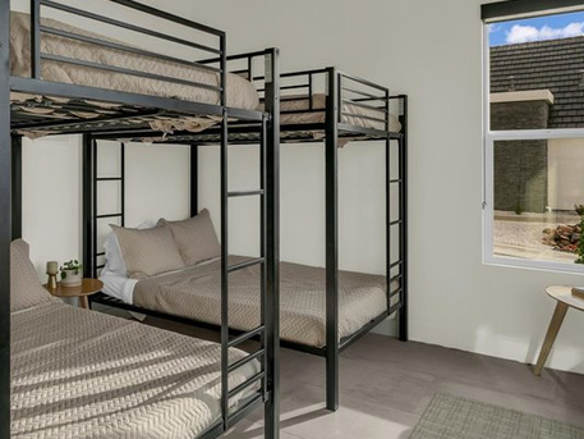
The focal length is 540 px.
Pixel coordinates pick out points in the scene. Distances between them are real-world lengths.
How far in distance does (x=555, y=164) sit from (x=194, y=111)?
9.31 ft

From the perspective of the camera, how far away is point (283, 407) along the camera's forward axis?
313cm

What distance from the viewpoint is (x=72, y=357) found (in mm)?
2346

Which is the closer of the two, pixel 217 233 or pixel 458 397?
pixel 458 397

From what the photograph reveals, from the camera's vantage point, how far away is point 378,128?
378 cm

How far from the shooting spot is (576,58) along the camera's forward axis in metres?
3.84

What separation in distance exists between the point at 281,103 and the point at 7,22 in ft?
7.03

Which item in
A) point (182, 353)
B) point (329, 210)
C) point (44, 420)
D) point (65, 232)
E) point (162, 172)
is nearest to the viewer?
point (44, 420)

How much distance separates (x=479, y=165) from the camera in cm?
404

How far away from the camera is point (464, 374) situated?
3.79 m

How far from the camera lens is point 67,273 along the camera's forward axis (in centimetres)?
351

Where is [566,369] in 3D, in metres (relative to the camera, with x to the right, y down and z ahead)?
(1.66, 0.91, 3.97)

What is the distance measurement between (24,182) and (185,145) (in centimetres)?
164

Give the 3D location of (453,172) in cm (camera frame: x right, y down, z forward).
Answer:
(109, -36, 413)

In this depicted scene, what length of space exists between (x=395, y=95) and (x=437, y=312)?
1.61 m

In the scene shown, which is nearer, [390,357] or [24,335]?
[24,335]

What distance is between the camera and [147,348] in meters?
2.54

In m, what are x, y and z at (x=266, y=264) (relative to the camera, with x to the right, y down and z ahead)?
(-0.14, 0.19, 2.51)

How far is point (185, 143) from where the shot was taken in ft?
14.2

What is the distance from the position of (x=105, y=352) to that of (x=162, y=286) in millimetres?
1134

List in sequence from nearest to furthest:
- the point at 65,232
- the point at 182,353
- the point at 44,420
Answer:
the point at 44,420
the point at 182,353
the point at 65,232

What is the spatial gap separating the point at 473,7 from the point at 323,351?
259 cm

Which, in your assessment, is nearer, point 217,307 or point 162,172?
point 217,307
